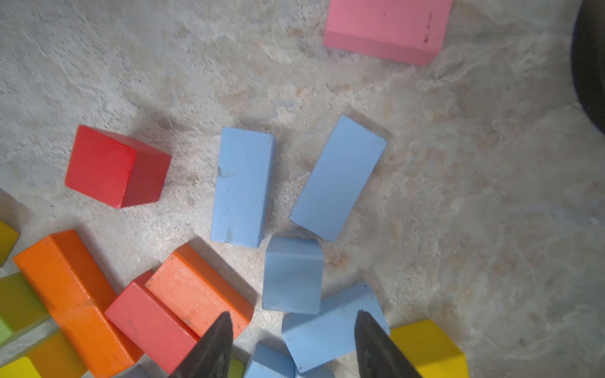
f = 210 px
- Turn the image upside down: which of the blue building blocks or the blue brick at x=327, y=330 would now appear higher?
- The blue brick
- Suppose a haze effect is added that grows stronger toward the top of the picture; which of the blue building blocks or the blue brick at x=327, y=330 looks hazier?
- The blue building blocks
